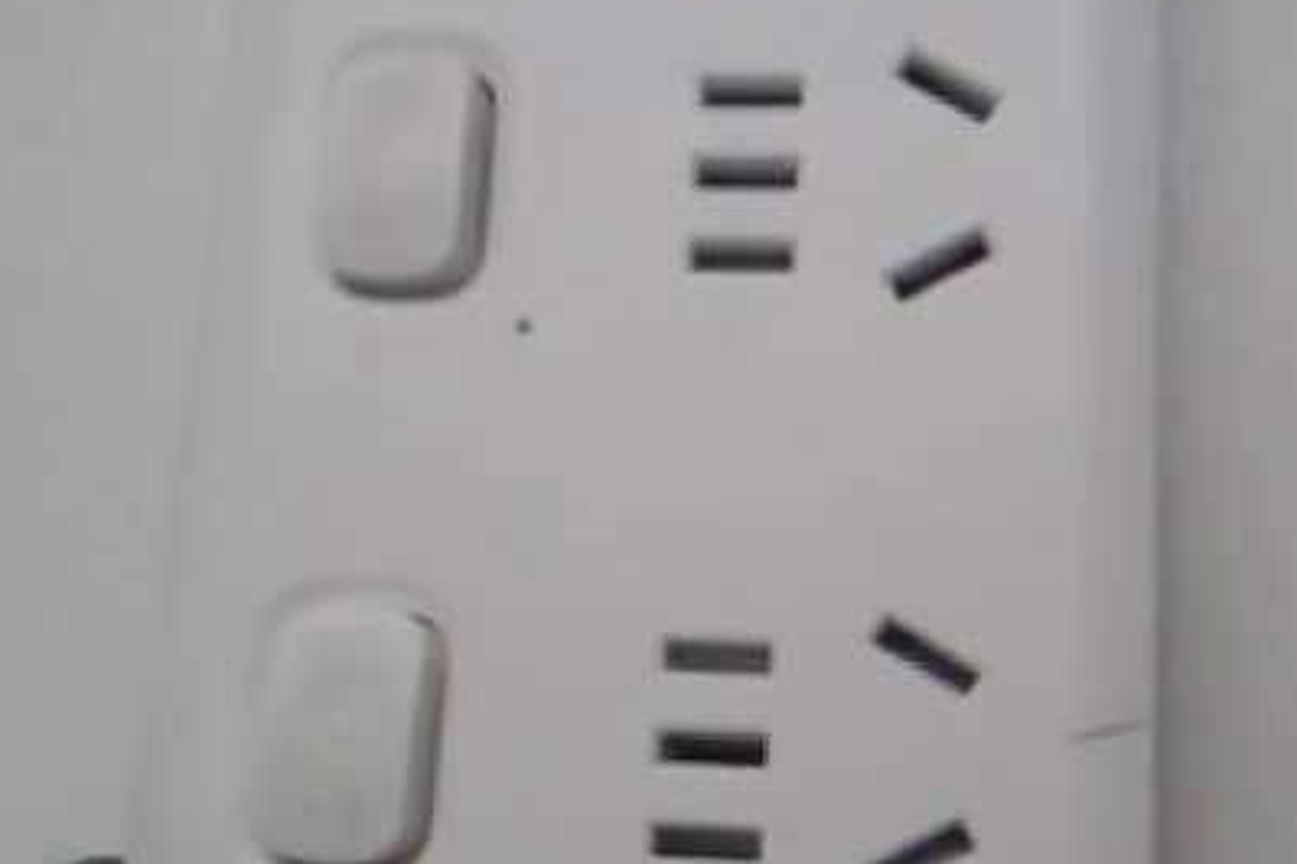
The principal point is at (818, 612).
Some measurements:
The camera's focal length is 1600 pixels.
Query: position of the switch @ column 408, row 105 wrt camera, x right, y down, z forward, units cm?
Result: (-3.1, -3.8, 12.1)
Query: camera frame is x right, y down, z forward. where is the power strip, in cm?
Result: (-1.2, 1.6, 10.5)
